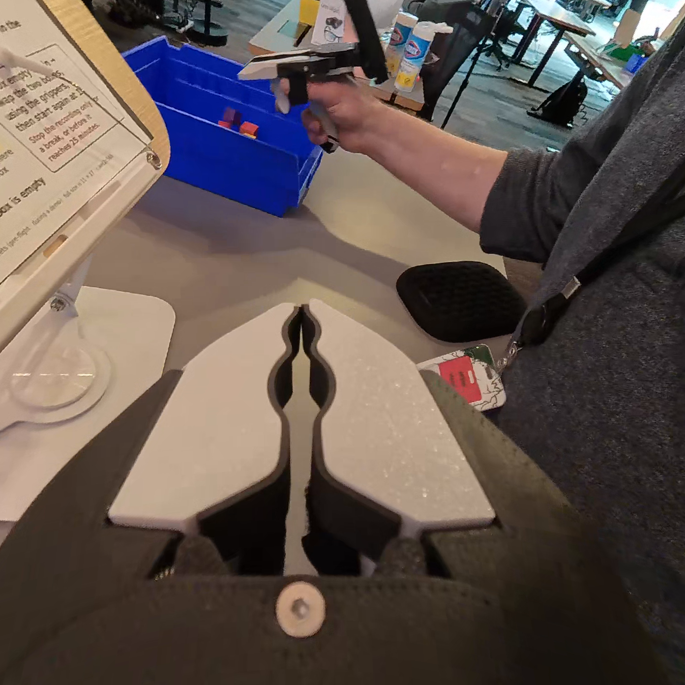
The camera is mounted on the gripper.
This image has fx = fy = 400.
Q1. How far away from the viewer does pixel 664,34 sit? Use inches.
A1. Approximately 175.0 inches

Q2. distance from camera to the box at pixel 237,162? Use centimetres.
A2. Approximately 50.2 centimetres

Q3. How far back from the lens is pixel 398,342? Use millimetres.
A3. Approximately 483 millimetres

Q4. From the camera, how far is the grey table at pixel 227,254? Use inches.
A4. Approximately 19.0 inches

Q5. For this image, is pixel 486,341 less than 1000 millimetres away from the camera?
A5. Yes

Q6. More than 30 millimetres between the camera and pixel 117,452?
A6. Yes

